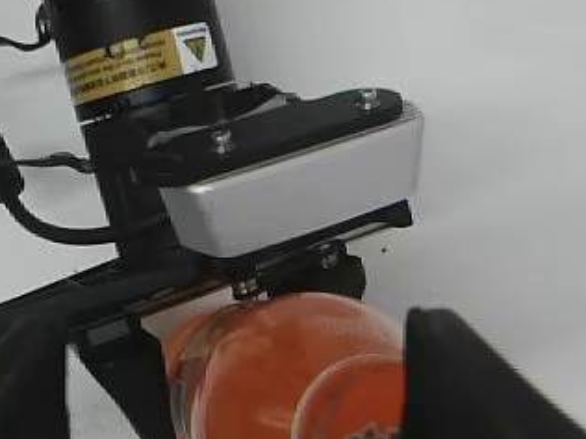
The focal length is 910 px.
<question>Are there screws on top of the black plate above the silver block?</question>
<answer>Yes, there are.</answer>
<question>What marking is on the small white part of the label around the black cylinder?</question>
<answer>It has a triangular warning symbol on it.</answer>
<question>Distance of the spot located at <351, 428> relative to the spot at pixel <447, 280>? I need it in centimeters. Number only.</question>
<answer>26.7</answer>
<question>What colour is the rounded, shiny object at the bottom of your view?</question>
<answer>It is reddish-orange.</answer>
